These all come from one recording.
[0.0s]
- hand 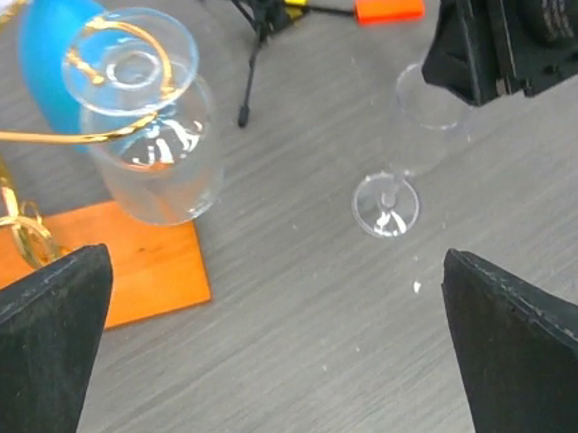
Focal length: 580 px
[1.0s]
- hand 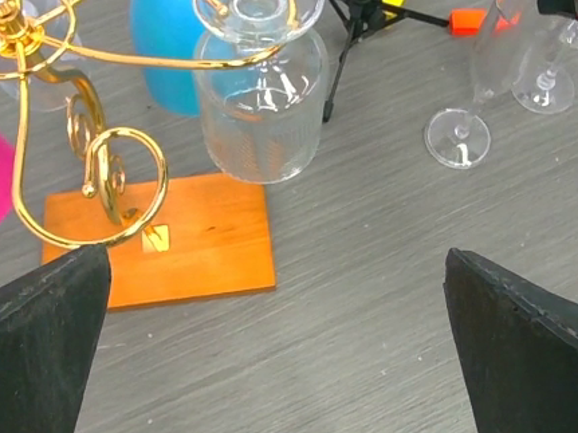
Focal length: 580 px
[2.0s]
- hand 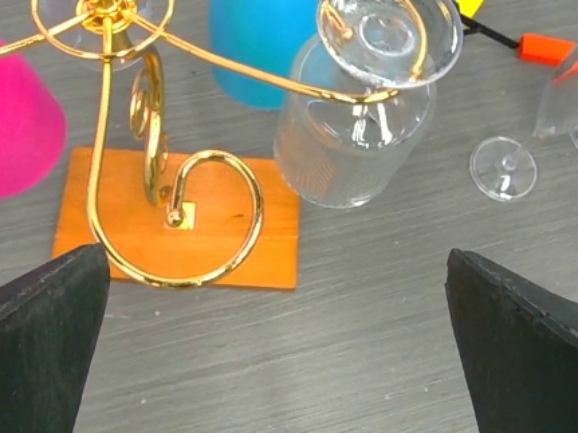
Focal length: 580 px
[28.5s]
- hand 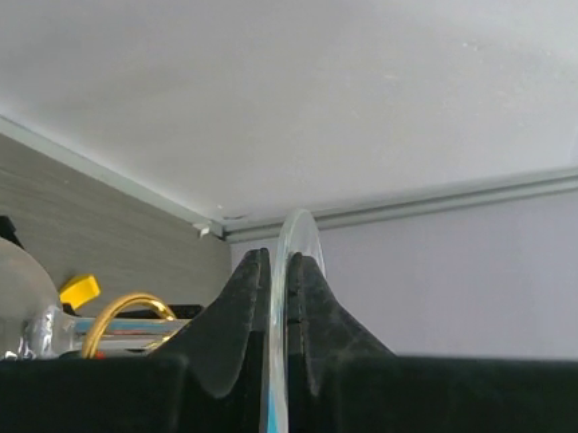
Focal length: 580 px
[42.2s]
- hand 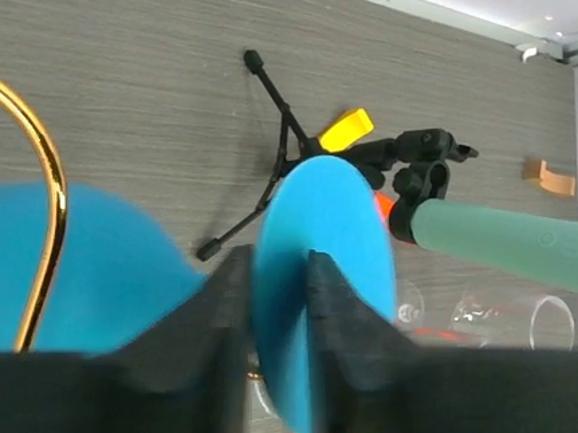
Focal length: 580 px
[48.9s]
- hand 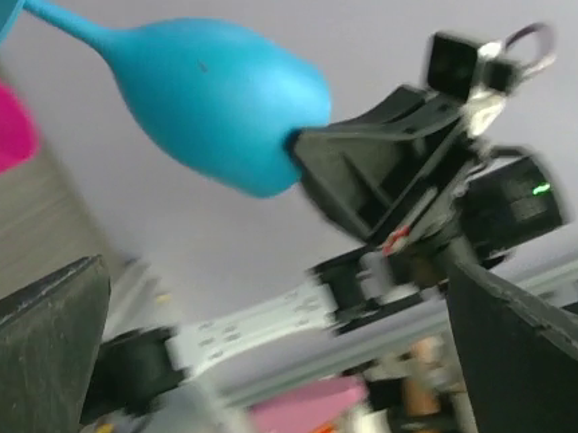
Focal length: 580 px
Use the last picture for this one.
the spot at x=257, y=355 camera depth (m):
0.975
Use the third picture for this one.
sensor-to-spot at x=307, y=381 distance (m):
0.498
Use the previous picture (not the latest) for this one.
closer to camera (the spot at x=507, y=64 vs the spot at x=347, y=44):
spot at x=347, y=44
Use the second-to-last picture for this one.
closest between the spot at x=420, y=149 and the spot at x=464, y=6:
spot at x=420, y=149
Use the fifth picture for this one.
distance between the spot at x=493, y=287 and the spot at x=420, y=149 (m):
0.387
